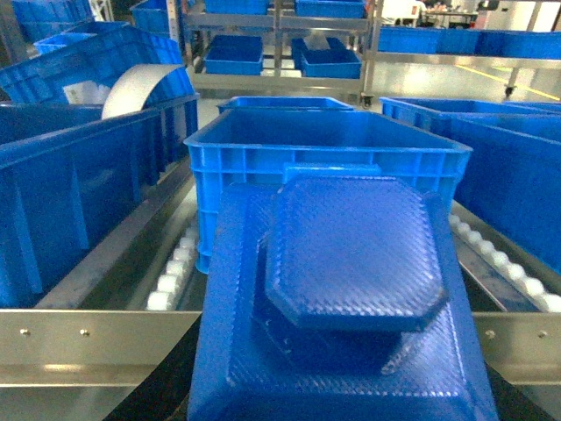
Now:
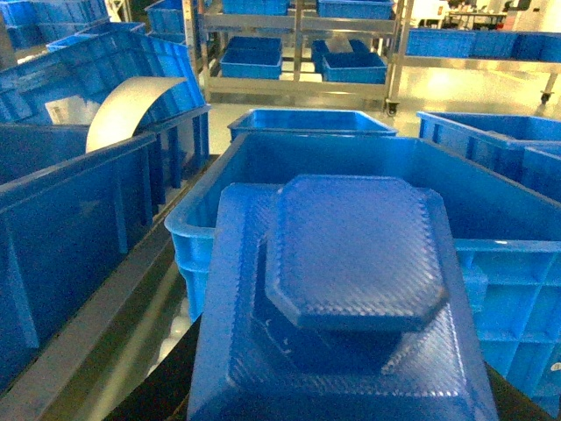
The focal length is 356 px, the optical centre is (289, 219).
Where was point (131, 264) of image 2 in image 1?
[144, 206]
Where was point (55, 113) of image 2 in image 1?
[72, 95]
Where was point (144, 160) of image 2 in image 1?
[149, 130]
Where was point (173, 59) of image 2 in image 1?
[166, 52]
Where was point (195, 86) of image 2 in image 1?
[186, 76]
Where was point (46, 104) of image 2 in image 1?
[64, 88]
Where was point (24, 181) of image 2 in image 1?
[80, 127]
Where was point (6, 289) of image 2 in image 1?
[70, 201]
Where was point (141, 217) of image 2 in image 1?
[148, 176]
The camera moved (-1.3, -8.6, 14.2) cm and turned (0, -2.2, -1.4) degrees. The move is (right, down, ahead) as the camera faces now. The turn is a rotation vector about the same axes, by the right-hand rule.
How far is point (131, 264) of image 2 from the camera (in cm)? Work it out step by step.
In image 1: (144, 206)
Lens distortion: small
With the camera's turn undone = (144, 206) rotated by (0, 2.2, 1.4) degrees = (160, 203)
Shift in y = 203 - 264 = -61 px
Pixels from centre = 203 - 219 = -16 px
Depth = (focal length × move down - pixels from centre × move ahead) / shift = (356 × (-8.6) - (-16) × 14.2) / (-61) = (-3061.6 - (-227.2)) / (-61) = -2834.4 / (-61) = 46.5 cm
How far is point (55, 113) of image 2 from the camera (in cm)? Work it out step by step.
In image 1: (72, 95)
Lens distortion: small
With the camera's turn undone = (72, 95) rotated by (0, 2.2, 1.4) degrees = (93, 93)
Shift in x = 93 - 55 = 38 px
Pixels from centre = 93 - 289 = -196 px
Depth = (focal length × move right - pixels from centre × move ahead) / shift = (356 × (-1.3) - (-196) × 14.2) / 38 = (-462.8 - (-2783.2)) / 38 = 2320.4 / 38 = 61.1 cm
